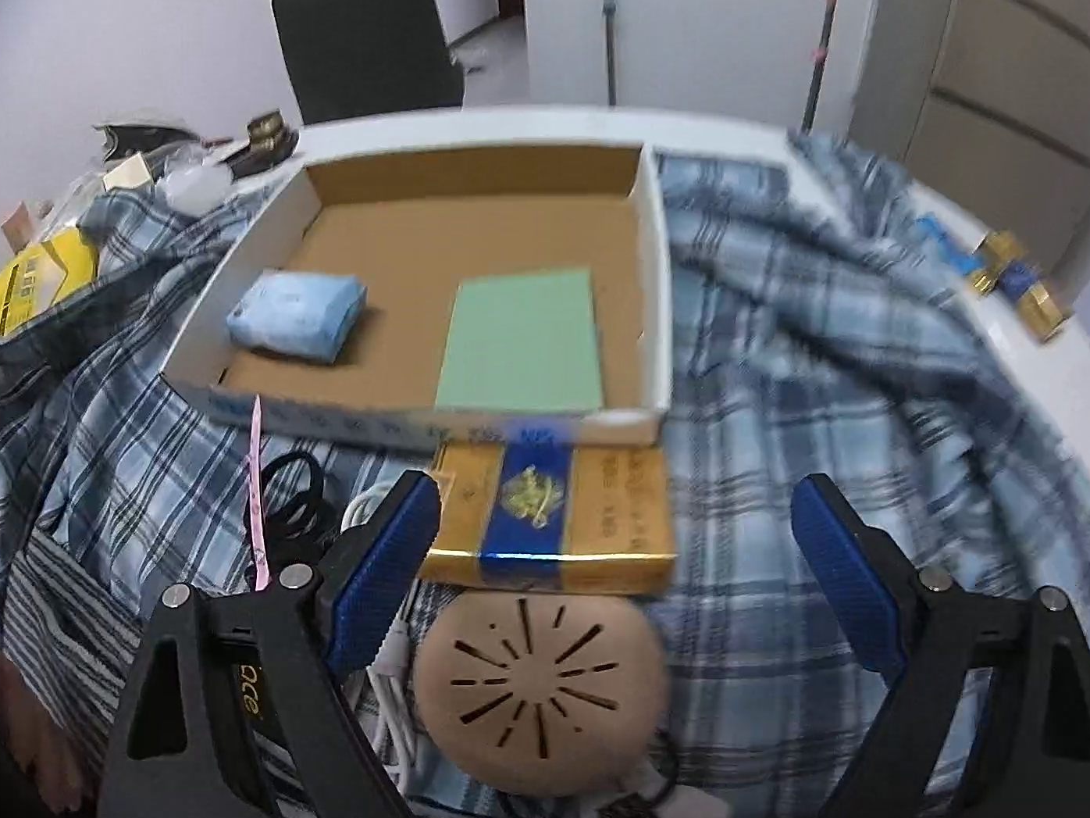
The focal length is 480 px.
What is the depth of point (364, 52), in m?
0.81
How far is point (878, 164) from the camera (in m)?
0.33
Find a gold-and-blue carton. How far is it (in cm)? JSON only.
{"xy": [546, 512], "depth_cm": 14.6}
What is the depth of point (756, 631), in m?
0.14
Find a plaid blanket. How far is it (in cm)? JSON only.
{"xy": [808, 371], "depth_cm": 22.1}
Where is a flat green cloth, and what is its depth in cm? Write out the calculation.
Location: (518, 340)
Edges: (446, 345), (597, 339)
Size in the image = sqrt((597 - 446)^2 + (345 - 339)^2) = 151 px
Physical size ≈ 7.1 cm
Depth = focal length * physical size / size in the image = 480 * 7.1 / 151 = 22.6 cm
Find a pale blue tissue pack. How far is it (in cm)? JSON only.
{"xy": [296, 314], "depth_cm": 20.0}
